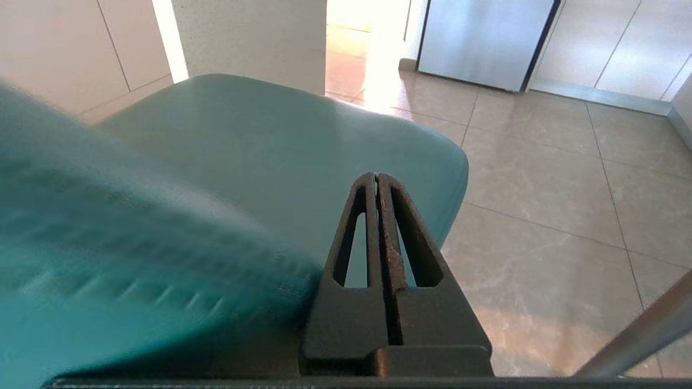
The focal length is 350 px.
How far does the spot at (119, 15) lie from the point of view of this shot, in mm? About 1440 millimeters from the camera.
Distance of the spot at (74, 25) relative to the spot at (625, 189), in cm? Roughly 218.9 centimeters in a straight line.
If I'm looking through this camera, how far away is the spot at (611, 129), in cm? I'd say 167.8 centimeters.
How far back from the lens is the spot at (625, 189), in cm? Approximately 132.5 centimeters.
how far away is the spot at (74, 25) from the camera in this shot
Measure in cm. The depth is 131.1 centimeters.
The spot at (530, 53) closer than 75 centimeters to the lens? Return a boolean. False
